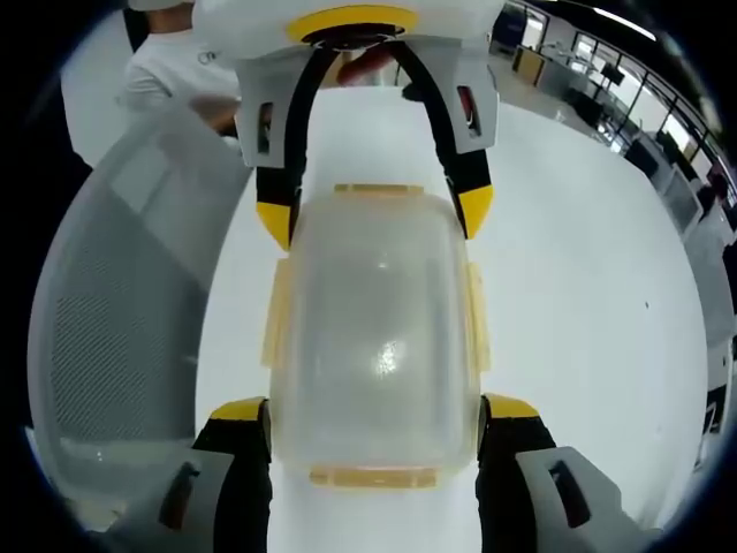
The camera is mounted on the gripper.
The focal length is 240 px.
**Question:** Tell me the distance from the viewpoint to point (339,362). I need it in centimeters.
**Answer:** 13.2 cm

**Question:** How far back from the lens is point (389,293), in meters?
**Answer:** 0.147 m

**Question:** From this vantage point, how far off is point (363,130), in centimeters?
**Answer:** 30.8 cm

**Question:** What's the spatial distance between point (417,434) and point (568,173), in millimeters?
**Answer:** 457 mm

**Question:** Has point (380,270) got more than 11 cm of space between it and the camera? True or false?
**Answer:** true

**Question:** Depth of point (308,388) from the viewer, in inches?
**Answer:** 4.9 in

